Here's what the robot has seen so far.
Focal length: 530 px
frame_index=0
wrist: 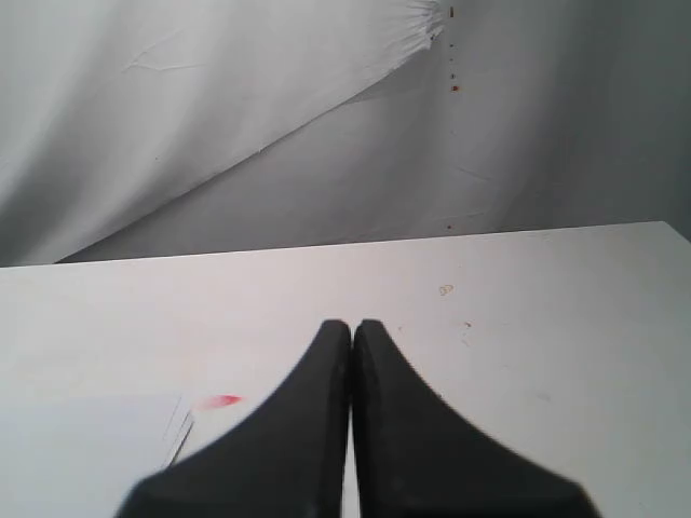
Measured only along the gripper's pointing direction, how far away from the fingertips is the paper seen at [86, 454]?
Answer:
roughly 21.2 cm
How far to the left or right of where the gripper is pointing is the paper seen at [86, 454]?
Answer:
18.7 cm left
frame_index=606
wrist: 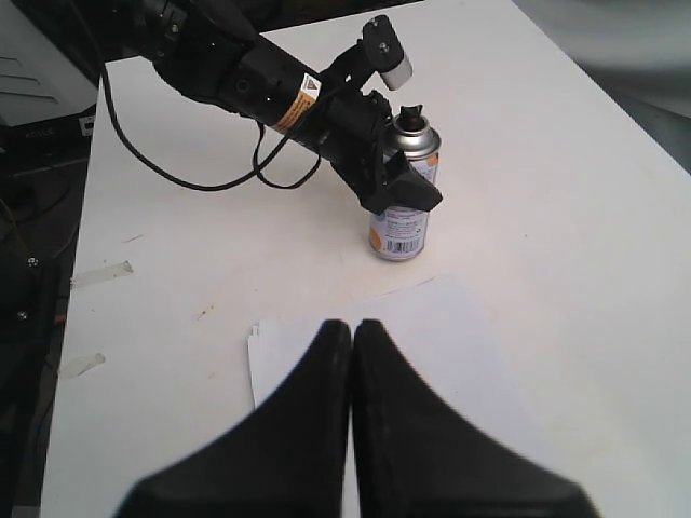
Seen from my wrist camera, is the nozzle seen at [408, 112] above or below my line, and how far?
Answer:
1.4 cm up
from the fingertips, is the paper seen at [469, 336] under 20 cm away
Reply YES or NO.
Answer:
NO
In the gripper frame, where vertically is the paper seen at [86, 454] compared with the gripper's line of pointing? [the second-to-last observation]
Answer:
21.2 cm down
